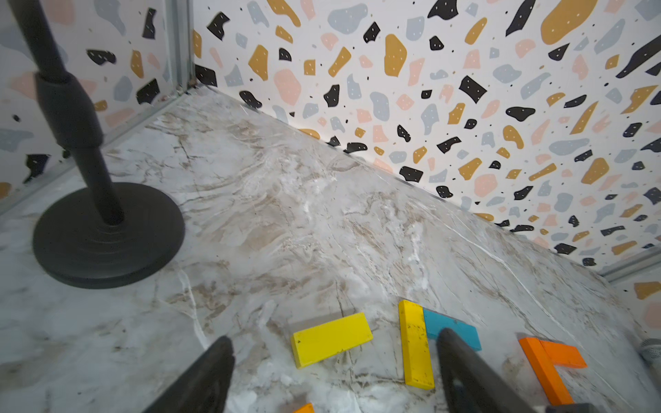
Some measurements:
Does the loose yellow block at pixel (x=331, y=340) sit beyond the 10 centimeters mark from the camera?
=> yes
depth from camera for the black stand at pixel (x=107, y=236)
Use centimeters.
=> Roughly 22 centimeters.
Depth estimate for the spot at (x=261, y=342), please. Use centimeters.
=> 23 centimeters.
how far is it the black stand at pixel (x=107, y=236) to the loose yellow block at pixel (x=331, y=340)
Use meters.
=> That's roughly 0.24 meters.
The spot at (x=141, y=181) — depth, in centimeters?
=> Roughly 29 centimeters.
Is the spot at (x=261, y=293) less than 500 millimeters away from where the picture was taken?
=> yes
